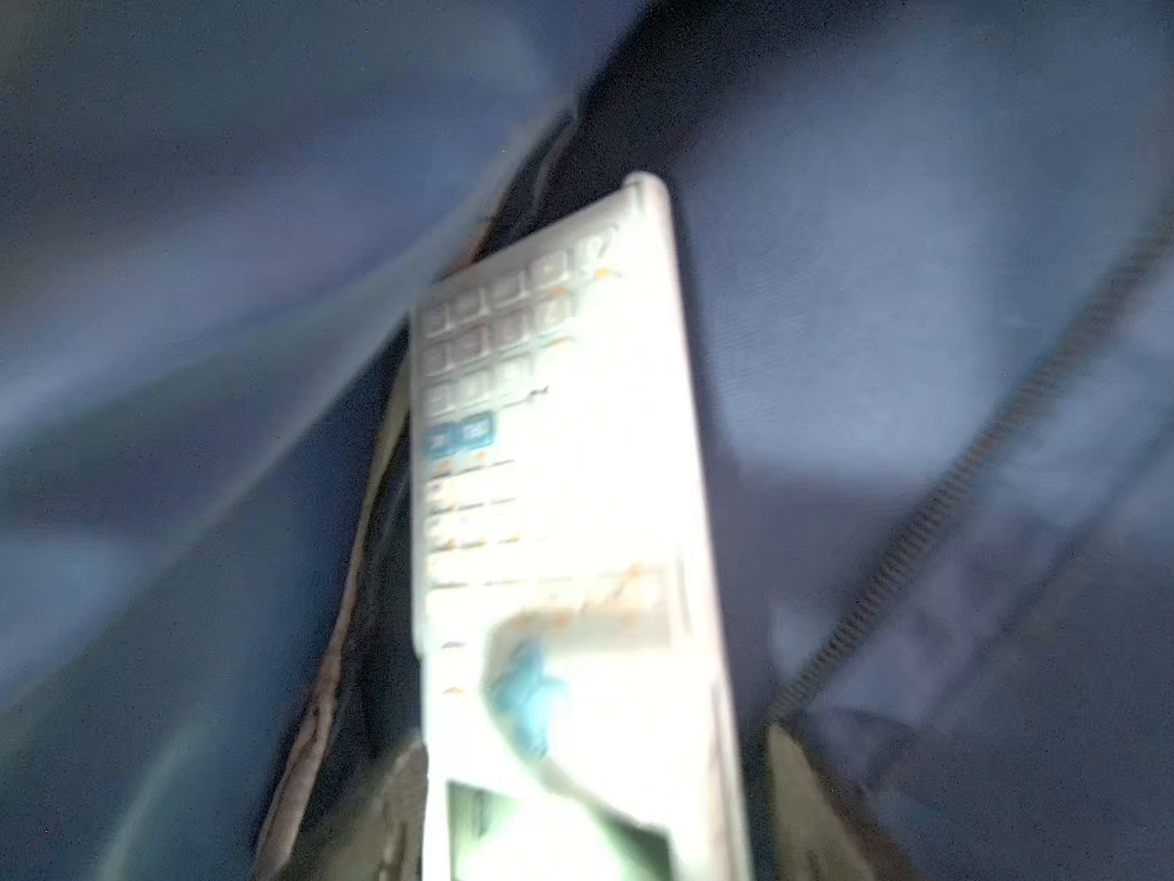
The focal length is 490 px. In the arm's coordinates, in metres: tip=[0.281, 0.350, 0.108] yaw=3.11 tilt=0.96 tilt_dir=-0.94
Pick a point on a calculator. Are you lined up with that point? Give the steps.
Calculator: at (569, 628)
Spot straight below the gripper: (590, 721)
Gap right in the image ≈ -0.005 m
Gap up in the image ≈ 0.016 m
Image right, in the arm's axes = (cos(yaw), sin(yaw)) = (cos(3.11), sin(3.11)) = (-1.000, 0.032)
Image up, in the arm's axes = (-sin(yaw), cos(yaw)) = (-0.032, -1.000)
Move = gap right × image right + gap up × image up = -0.005 × (-1.000, 0.032) + 0.016 × (-0.032, -1.000) = (0.004, -0.016) m
New position = tip + move = (0.281, 0.350) + (0.004, -0.016) = (0.285, 0.334) m
Distance to move = √(0.004² + (-0.016)²) = 0.016 m
Lined up (within 0.02 m)? 0.016 < 0.02, so yes
